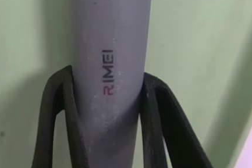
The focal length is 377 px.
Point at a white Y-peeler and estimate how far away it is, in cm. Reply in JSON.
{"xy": [110, 1], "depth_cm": 11.6}
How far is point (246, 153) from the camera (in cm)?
15.4
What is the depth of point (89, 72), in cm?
12.9
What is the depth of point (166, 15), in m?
0.13
